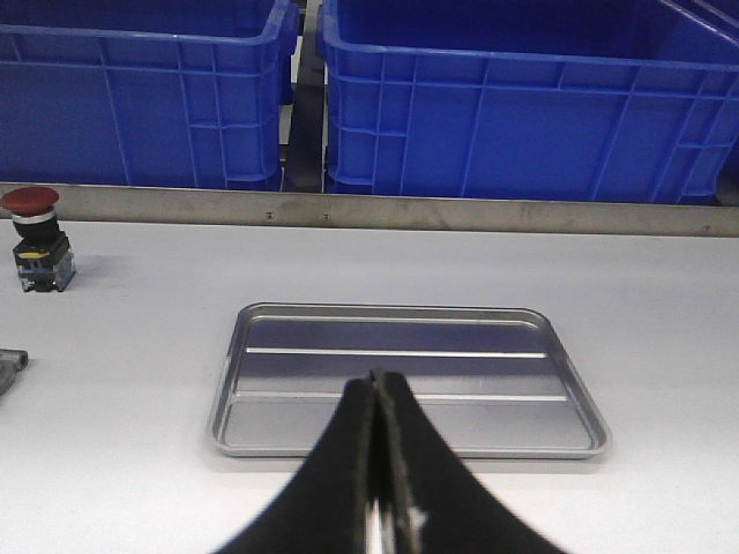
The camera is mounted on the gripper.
end effector approach offset of the tray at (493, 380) ... 24 cm
the red-capped push button distance to camera ... 43 cm
the tray left-right offset from the gripper axis ... 8 cm to the right
sideways alignment to the red-capped push button ... 26 cm to the left
